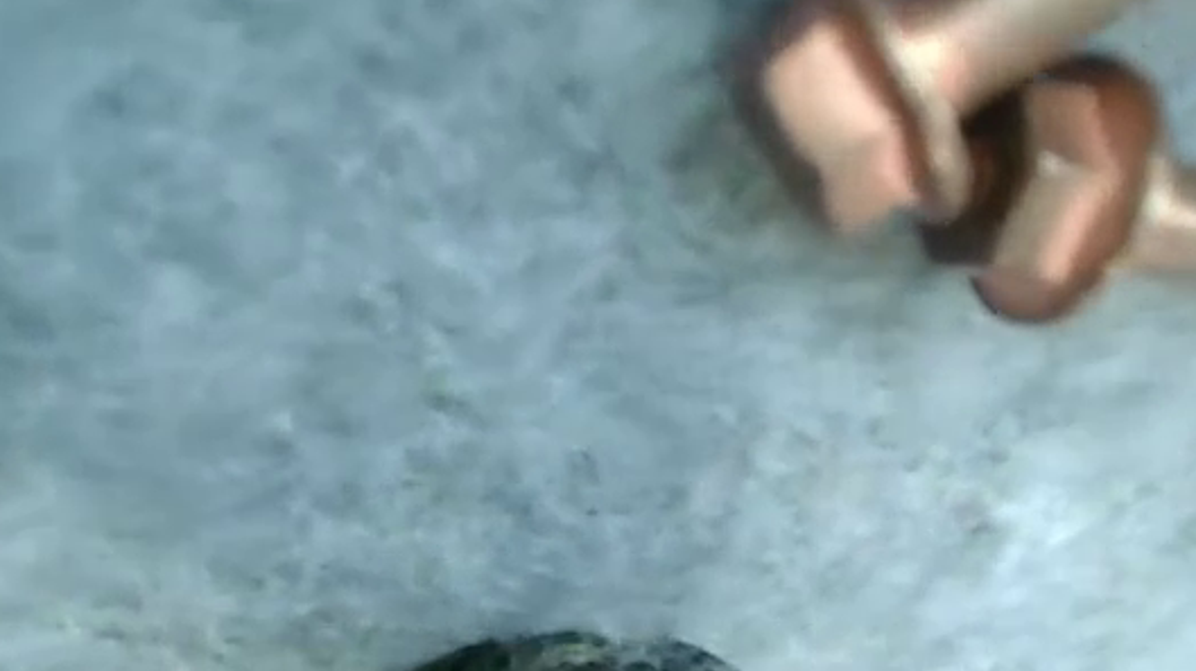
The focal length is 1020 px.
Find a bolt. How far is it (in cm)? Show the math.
Location: (1084, 197)
Endpoints: (1110, 59), (1126, 269)
Size in the image = sqrt((1126 - 1110)^2 + (269 - 59)^2) = 211 px
Real size ≈ 1.5 cm
Distance = focal length * real size / size in the image = 1020 * 1.5 / 211 = 7.3 cm
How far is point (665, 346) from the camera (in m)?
0.089
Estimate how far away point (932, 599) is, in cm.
11.8
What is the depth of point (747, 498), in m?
0.103
